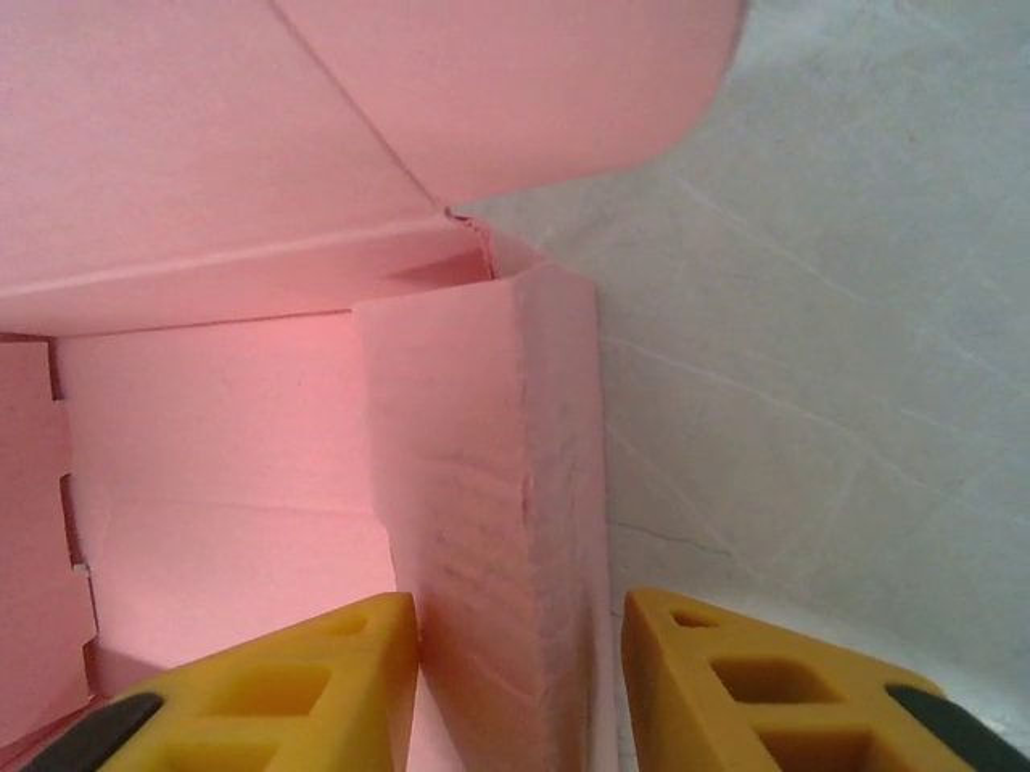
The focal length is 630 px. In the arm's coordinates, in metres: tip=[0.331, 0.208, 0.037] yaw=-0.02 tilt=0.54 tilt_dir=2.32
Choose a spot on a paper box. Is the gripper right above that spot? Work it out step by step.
Paper box: at (298, 393)
Going straight down, the gripper lands at: (517, 626)
Error right in the image ~ -0.060 m
Error up in the image ~ 0.032 m
Image right, in the arm's axes = (cos(yaw), sin(yaw)) = (cos(-0.02), sin(-0.02)) = (1.000, -0.020)
Image up, in the arm's axes = (-sin(yaw), cos(yaw)) = (0.020, 1.000)
Move = error right * image right + error up * image up = -0.060 * (1.000, -0.020) + 0.032 * (0.020, 1.000) = (-0.059, 0.033) m
Target = tip + move = (0.331, 0.208) + (-0.059, 0.033) = (0.272, 0.241) m
Distance to move = sqrt((-0.059)**2 + 0.033**2) = 0.068 m
Lined up (within 0.02 m)? 0.068 >= 0.02, so no
